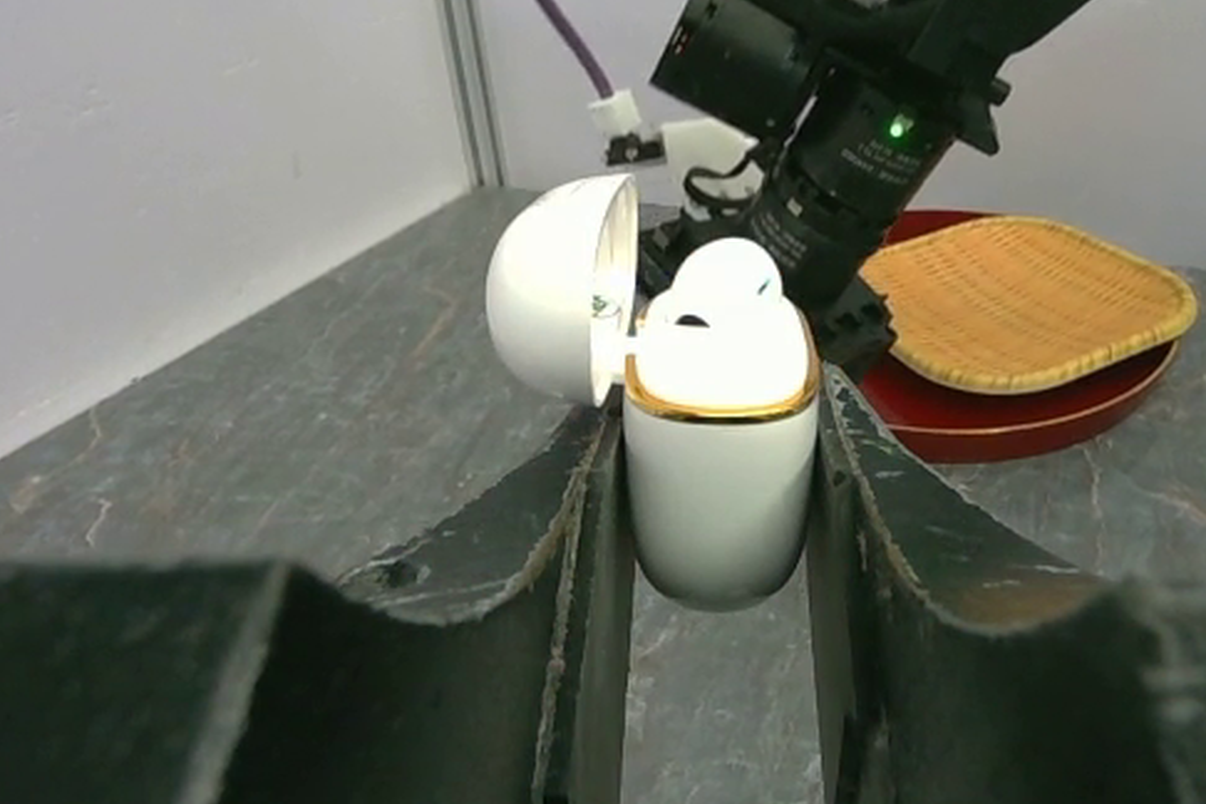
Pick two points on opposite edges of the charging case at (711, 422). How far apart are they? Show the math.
True size ≈ 5.1 cm
Edge pixels: (556, 190), (799, 552)
Size in pixels = √((799 - 556)² + (552 - 190)²) = 436 px
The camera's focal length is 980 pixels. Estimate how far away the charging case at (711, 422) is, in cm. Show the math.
Distance from the camera = focal length · true size / size in pixels = 980 · 5.1 / 436 = 11.5 cm
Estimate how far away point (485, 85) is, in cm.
97.5
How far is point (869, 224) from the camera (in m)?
0.392
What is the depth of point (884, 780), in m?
0.070
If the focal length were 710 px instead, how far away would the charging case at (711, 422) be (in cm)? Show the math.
Distance from the camera = focal length · true size / size in pixels = 710 · 5.1 / 436 = 8.3 cm
